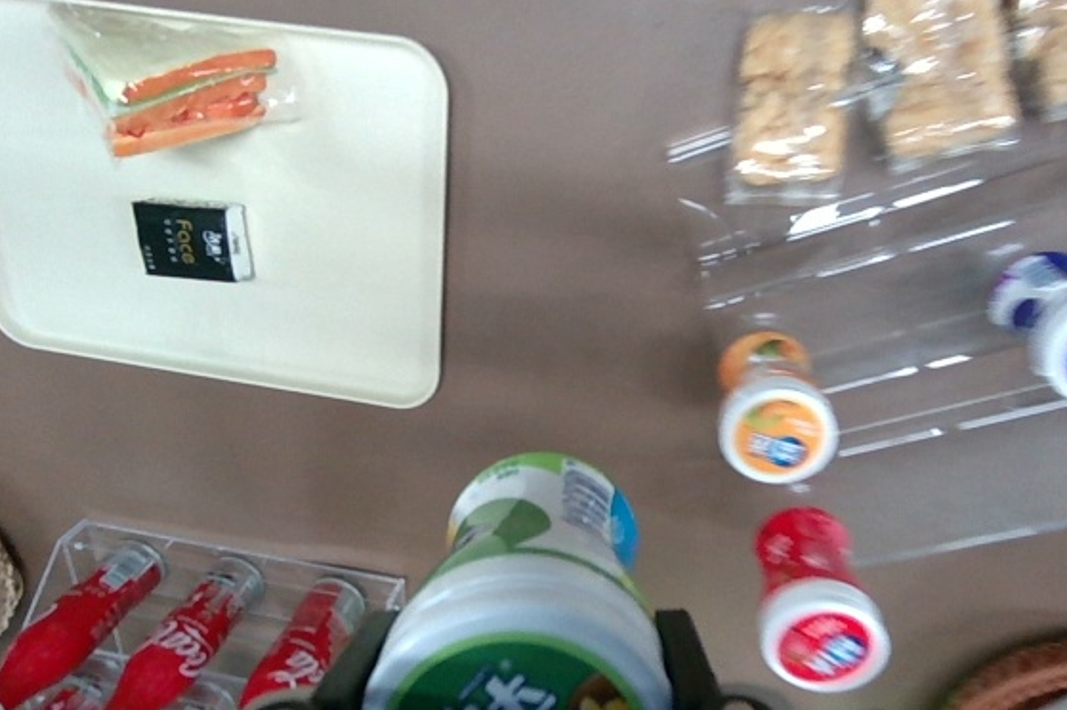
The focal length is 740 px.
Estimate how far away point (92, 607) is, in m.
0.60
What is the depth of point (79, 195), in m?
0.55
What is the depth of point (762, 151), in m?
0.42
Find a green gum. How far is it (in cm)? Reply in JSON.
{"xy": [525, 680], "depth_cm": 12.1}
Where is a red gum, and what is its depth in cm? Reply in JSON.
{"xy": [815, 604], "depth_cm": 33.3}
